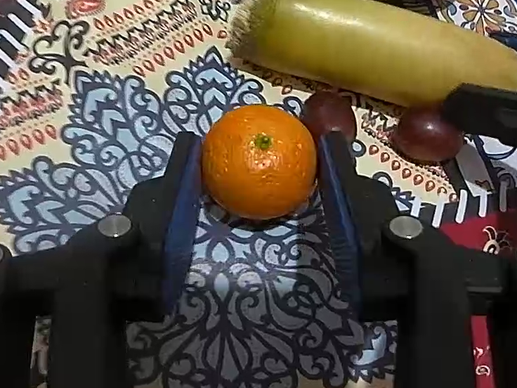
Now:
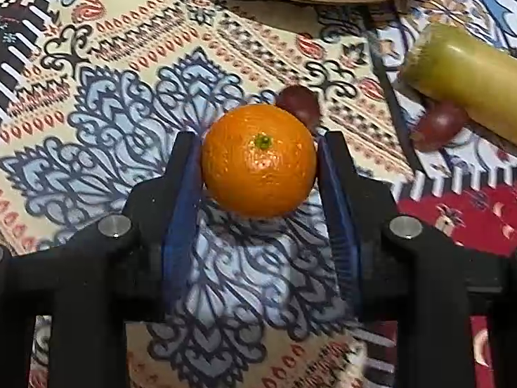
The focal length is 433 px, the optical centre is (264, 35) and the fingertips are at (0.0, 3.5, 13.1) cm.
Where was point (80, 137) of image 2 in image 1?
[75, 156]
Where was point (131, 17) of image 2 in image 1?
[134, 11]
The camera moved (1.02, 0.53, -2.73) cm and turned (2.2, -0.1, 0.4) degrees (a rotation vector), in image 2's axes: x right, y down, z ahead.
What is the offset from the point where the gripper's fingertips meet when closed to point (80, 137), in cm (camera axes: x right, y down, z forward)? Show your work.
Same point in image 1: (75, 156)
Lens distortion: significant, but it mostly cancels in the depth
Corrected for the turn = (75, 156) rotated by (-2.2, 0.1, -0.4) degrees = (75, 175)
Shift in y = 175 - 137 = 38 px
Pixels from centre = 175 - 35 = 140 px
Depth = (focal length * move down - pixels from centre * move ahead) / shift = (433 * 0.53 - 140 * (-2.73)) / 38 = (229.49 - (-382.2)) / 38 = 611.69 / 38 = 16.1 cm
Right of the camera ≈ -7.4 cm
Down from the camera ≈ 4.1 cm
Offset = (right, down, depth) - fingertips = (-7.4, 4.1, 16.1) - (0.0, 3.5, 13.1) = (-7.4, 0.6, 3.0) cm
Between the fingers? no
